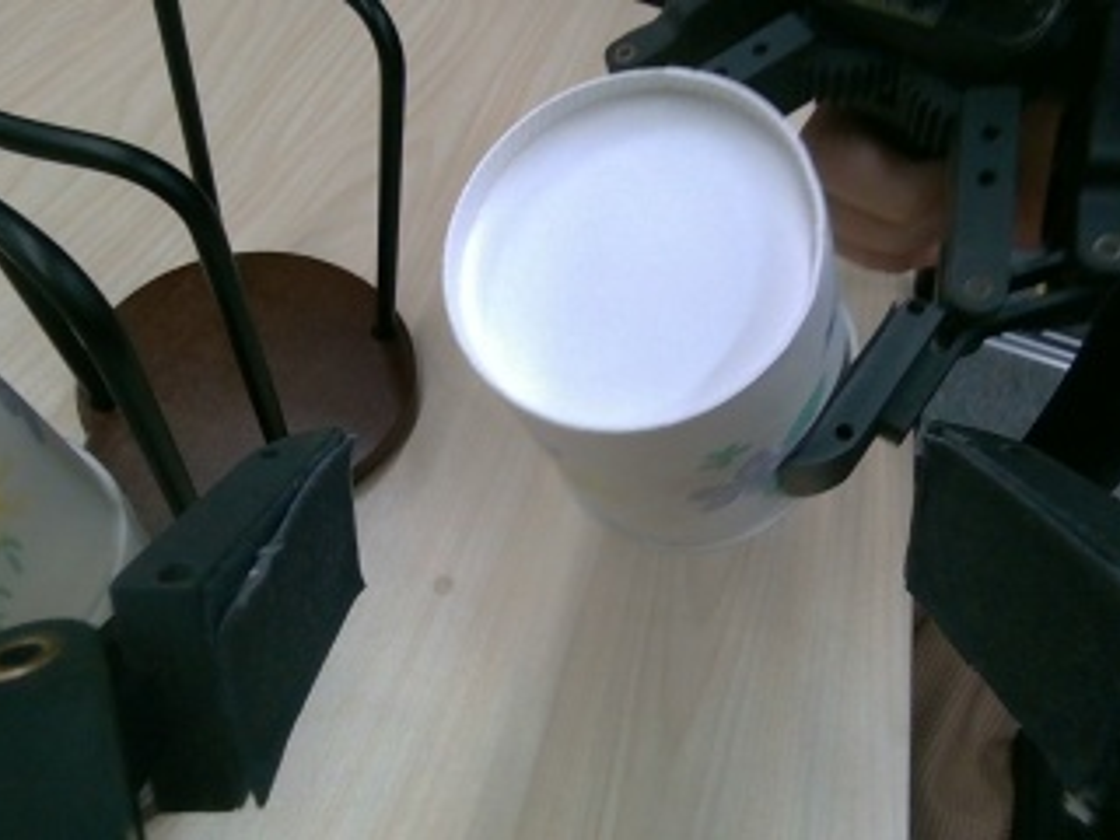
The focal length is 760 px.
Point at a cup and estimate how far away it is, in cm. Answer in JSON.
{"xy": [656, 327], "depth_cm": 10.4}
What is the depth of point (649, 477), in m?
0.117
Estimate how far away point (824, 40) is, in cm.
16.6
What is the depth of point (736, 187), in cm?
10.4
